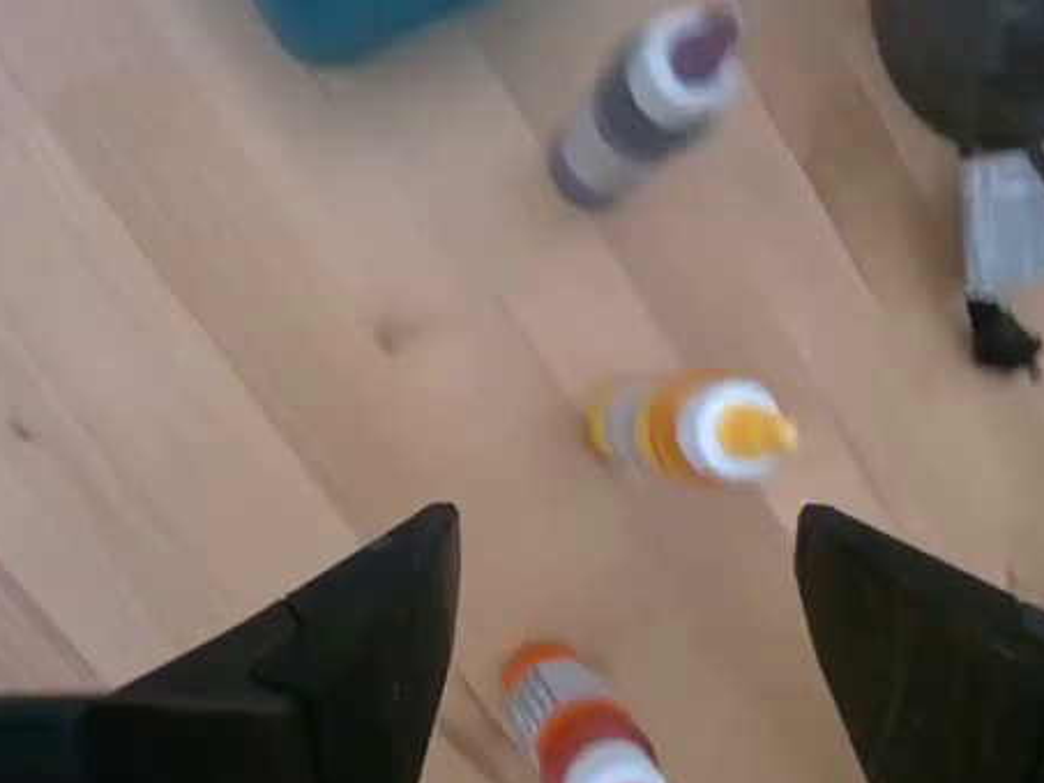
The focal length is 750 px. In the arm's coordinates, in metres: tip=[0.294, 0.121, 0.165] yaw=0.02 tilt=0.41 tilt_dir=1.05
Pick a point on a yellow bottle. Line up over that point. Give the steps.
Yellow bottle: at (692, 431)
Going straight down, the gripper lands at: (500, 461)
Gap right in the picture: about 0.044 m
Gap up in the picture: about 0.014 m
Picture right, in the arm's axes = (cos(yaw), sin(yaw)) = (cos(0.02), sin(0.02)) = (1.000, 0.020)
Picture up, in the arm's axes = (-sin(yaw), cos(yaw)) = (-0.020, 1.000)
Move = gap right * picture right + gap up * picture up = 0.044 * (1.000, 0.020) + 0.014 * (-0.020, 1.000) = (0.044, 0.015) m
New position = tip + move = (0.294, 0.121) + (0.044, 0.015) = (0.338, 0.136) m
Length of the move = sqrt(0.044^2 + 0.015^2) = 0.046 m
Lined up before the move (within 0.02 m)? 0.046 >= 0.02, so no
